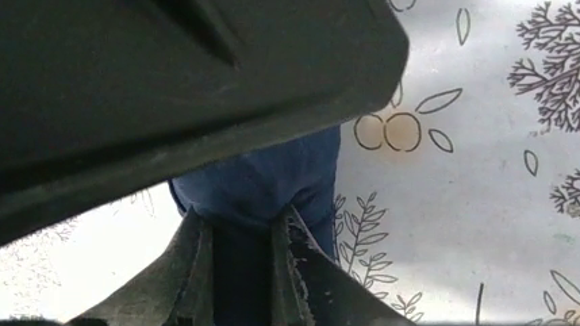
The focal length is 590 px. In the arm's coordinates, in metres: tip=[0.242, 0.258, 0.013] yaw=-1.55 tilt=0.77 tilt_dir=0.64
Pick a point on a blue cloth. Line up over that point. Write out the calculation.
Blue cloth: pixel (241, 191)
Spot straight below the gripper: (271, 198)
Gap right in the picture ≈ 0.010 m, ignoring height (the point only appears left of the landing spot because of the viewpoint)
Gap up in the picture ≈ 0.015 m
Picture right, in the arm's axes = (cos(yaw), sin(yaw)) = (cos(-1.55), sin(-1.55)) = (0.021, -1.000)
Picture up, in the arm's axes = (-sin(yaw), cos(yaw)) = (1.000, 0.021)
Move = gap right × picture right + gap up × picture up = 0.010 × (0.021, -1.000) + 0.015 × (1.000, 0.021) = (0.015, -0.010) m
Target = tip + move = (0.242, 0.258) + (0.015, -0.010) = (0.257, 0.248) m
Distance to move = √(0.015² + (-0.010)²) = 0.018 m
Already lined up (within 0.02 m)? 0.018 < 0.02, so yes
